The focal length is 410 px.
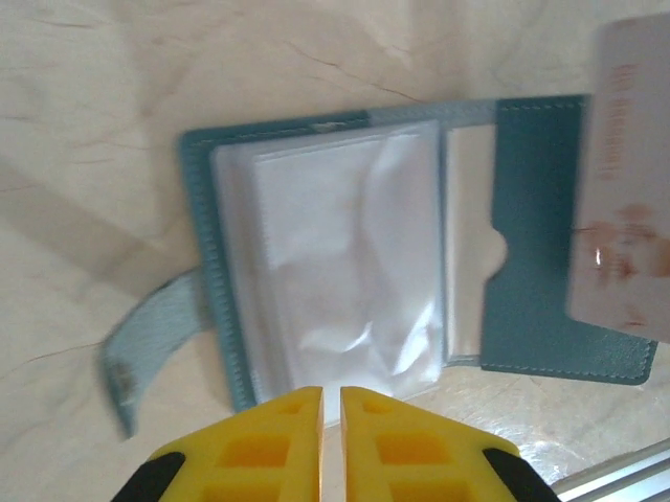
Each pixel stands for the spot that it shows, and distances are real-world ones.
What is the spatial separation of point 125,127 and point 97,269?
0.139 feet

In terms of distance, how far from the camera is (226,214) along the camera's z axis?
118 millimetres

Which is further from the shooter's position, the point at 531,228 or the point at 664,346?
the point at 664,346

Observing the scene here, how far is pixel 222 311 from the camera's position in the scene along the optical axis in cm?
13.0

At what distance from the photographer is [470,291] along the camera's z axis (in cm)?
15.3

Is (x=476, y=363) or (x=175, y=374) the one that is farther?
(x=476, y=363)

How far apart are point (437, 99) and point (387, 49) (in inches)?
0.92

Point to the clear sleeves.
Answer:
(345,251)

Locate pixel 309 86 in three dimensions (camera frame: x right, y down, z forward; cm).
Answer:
(-0.6, -5.0, 12.2)

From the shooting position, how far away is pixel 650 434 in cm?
24.0

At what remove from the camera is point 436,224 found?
0.456ft

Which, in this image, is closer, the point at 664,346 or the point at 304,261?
the point at 304,261

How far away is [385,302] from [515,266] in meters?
0.048

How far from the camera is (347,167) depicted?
4.79 inches

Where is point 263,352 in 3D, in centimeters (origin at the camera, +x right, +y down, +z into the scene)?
(-2.1, 3.3, 13.4)

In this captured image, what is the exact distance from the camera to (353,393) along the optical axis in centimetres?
8.3

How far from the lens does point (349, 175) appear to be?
12.3 centimetres
